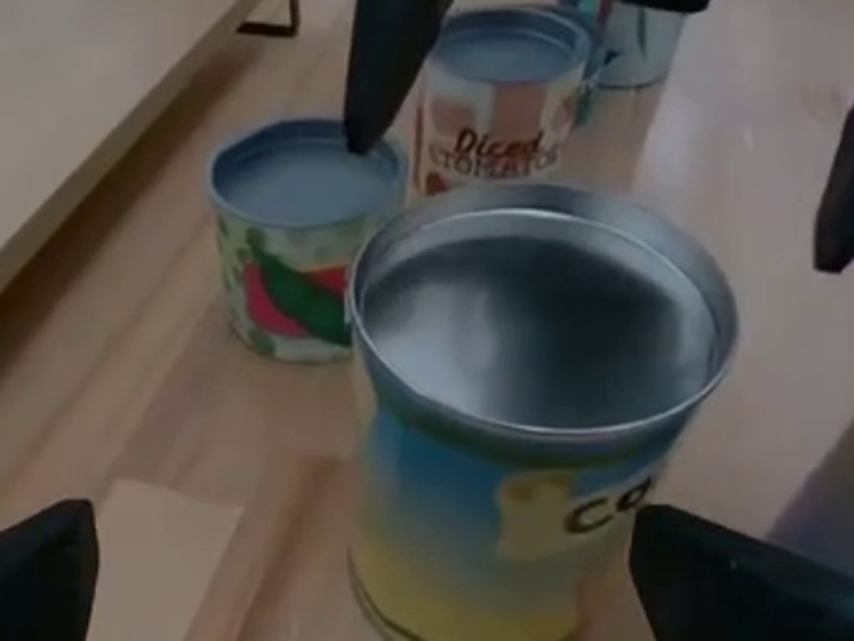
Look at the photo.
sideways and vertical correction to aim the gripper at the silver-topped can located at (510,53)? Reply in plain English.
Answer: Jog 2.6 in to the right and 3.3 in up.
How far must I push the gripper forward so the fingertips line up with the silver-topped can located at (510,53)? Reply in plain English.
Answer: It's 9.2 in.
